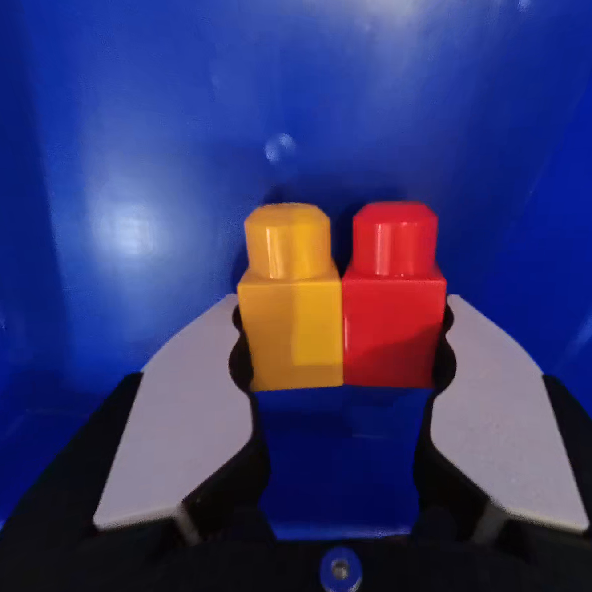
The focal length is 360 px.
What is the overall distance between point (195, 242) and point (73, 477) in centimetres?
8.7

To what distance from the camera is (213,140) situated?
123 millimetres

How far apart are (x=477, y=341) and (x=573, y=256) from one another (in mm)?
47

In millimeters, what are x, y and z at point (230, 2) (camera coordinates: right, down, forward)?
(-16, -78, 106)

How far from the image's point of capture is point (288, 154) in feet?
0.405

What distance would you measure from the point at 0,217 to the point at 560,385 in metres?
0.174

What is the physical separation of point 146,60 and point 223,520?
121mm

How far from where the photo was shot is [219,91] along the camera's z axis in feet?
0.381

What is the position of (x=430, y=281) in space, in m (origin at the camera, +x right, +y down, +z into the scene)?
(0.037, -0.003, 0.092)

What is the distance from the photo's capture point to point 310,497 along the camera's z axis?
156 mm

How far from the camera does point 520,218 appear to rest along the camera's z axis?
12.8cm

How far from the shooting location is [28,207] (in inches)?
5.26

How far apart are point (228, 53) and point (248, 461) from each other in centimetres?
11.0

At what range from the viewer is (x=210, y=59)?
113 millimetres

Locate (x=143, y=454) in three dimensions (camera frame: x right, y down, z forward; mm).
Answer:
(-28, 31, 72)

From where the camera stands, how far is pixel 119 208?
0.438ft

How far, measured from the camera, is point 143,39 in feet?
0.365
